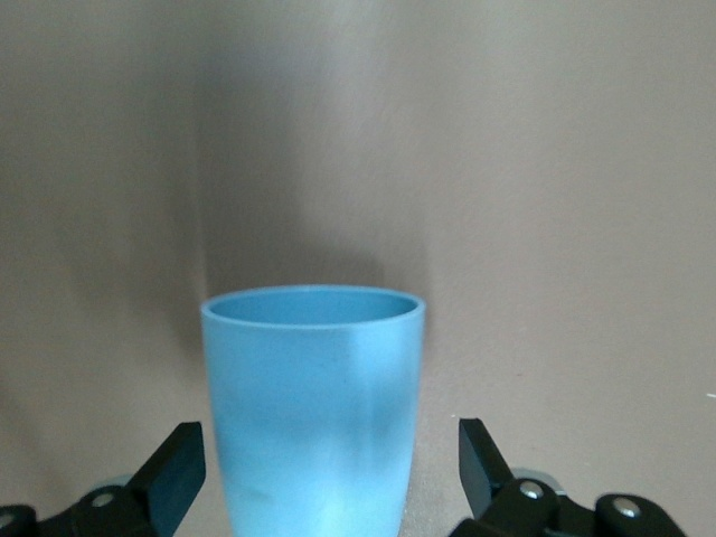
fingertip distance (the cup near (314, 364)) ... 0.040 m
